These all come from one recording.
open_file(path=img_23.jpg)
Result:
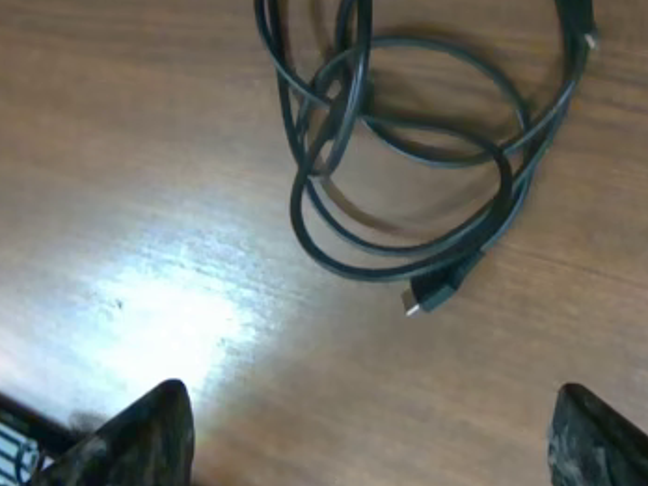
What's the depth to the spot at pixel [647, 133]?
Looking through the camera, the spot at pixel [647, 133] is about 26.0 centimeters away.
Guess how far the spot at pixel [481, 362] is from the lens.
The spot at pixel [481, 362] lies at roughly 32.8 centimeters from the camera.
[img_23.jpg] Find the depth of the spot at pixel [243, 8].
Judging by eye, the spot at pixel [243, 8] is 35.2 centimeters from the camera.
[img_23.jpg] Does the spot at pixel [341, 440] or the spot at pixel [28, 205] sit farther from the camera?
Out of the spot at pixel [341, 440] and the spot at pixel [28, 205], the one further from the camera is the spot at pixel [28, 205].
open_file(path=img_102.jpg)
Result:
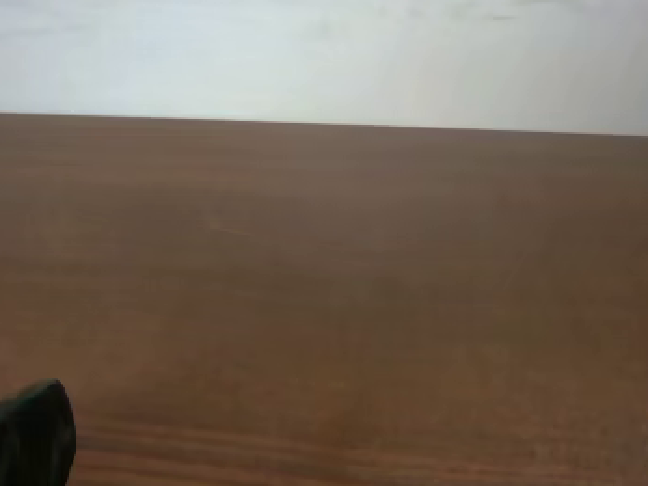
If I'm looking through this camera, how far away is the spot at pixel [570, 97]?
The spot at pixel [570, 97] sits 57.4 centimeters from the camera.
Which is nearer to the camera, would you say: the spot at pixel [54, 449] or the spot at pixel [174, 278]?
From the camera's viewpoint, the closer of the spot at pixel [54, 449] and the spot at pixel [174, 278] is the spot at pixel [54, 449].
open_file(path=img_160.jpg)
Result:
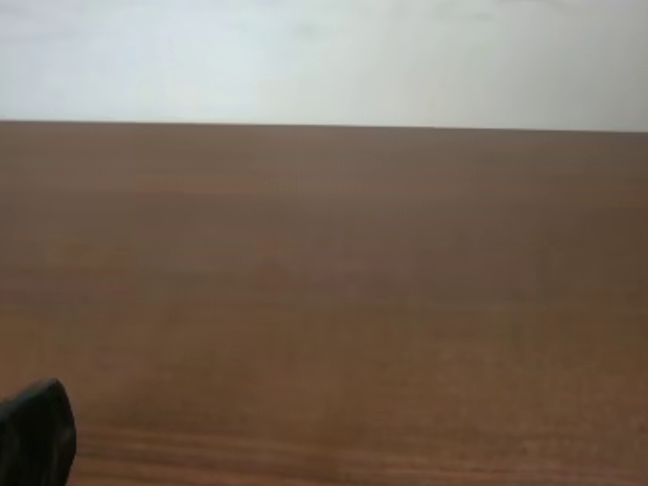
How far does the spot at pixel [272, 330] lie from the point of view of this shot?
The distance between the lens and the spot at pixel [272, 330] is 37.0 centimeters.
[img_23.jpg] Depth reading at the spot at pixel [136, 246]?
The range from the camera to the spot at pixel [136, 246] is 44.2 centimeters.
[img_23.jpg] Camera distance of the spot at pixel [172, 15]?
Along the camera's viewing axis, the spot at pixel [172, 15] is 37.9 centimeters out.
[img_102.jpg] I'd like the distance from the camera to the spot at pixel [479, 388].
The picture puts the spot at pixel [479, 388] at a depth of 32.3 centimeters.
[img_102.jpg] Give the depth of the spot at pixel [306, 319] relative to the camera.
In camera coordinates, the spot at pixel [306, 319] has a depth of 37.5 centimeters.
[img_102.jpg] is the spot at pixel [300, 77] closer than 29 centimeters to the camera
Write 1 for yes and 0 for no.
0
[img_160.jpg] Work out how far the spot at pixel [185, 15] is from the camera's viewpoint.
The spot at pixel [185, 15] is at a depth of 58.1 centimeters.
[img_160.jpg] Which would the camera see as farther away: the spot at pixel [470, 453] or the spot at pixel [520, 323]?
Out of the spot at pixel [470, 453] and the spot at pixel [520, 323], the one further from the camera is the spot at pixel [520, 323].
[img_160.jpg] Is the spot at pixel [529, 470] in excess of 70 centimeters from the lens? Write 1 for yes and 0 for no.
0
